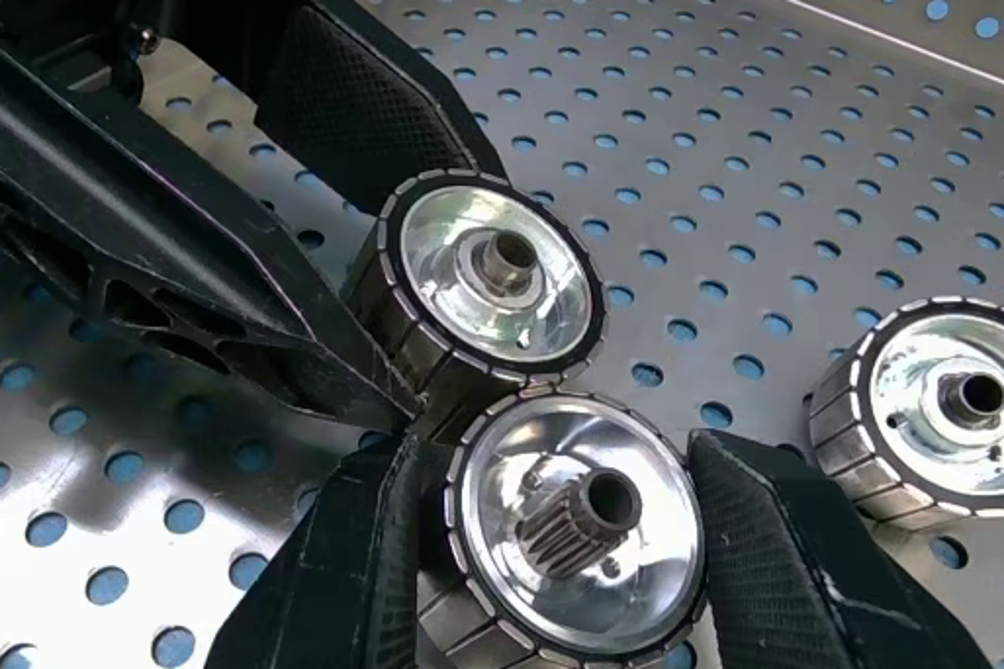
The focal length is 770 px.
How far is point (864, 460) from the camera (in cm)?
12.5
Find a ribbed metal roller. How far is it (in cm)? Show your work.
Pixel: (480, 294)
Endpoints: (416, 179), (526, 384)
Apparent span = sqrt((526 - 416)^2 + (384 - 179)^2) = 233 px
Actual span ≈ 3.4 cm
Distance from the camera = focal length * actual span / apparent span = 770 * 3.4 / 233 = 11.2 cm
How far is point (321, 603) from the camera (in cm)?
6.6
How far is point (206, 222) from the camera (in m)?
0.087
